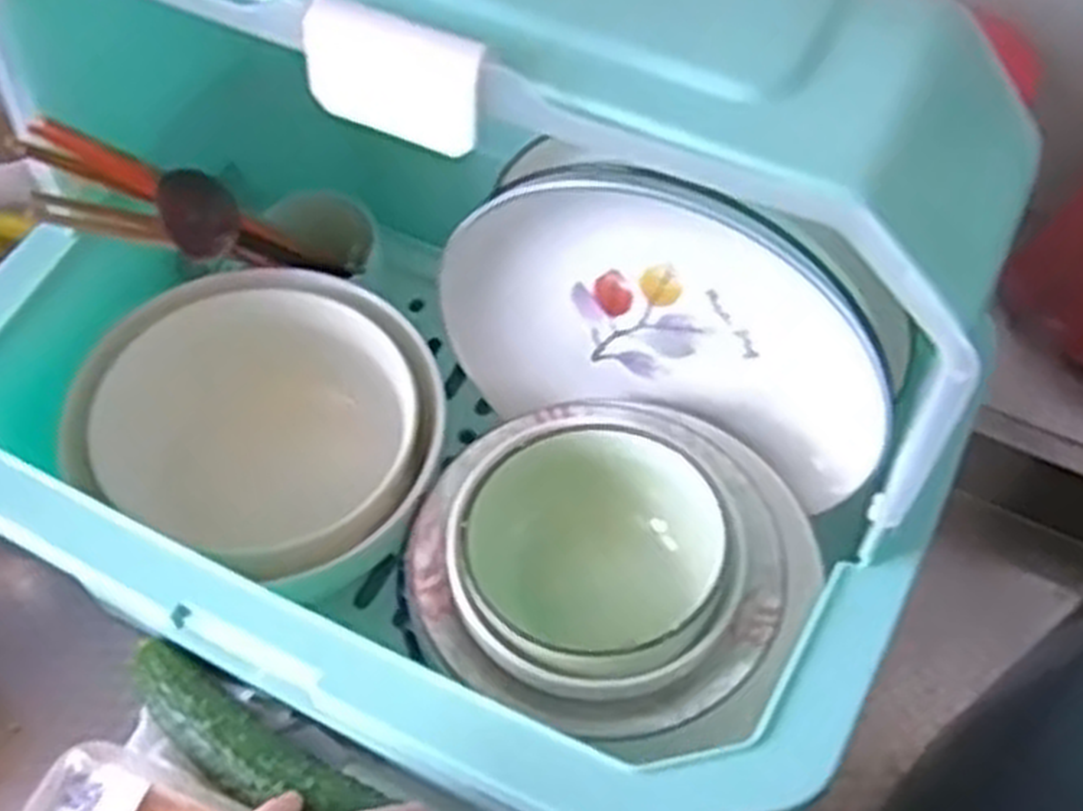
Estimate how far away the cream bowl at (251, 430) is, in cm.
54.6
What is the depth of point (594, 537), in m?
0.444
